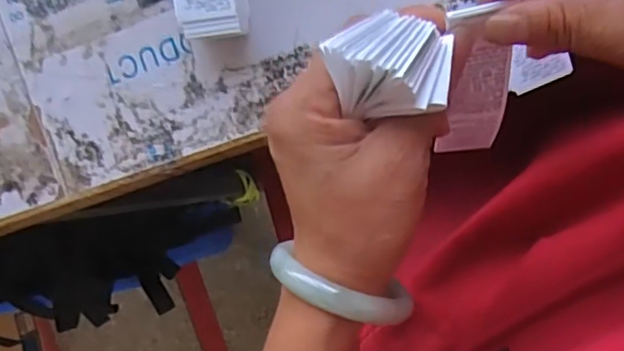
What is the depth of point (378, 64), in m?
0.204
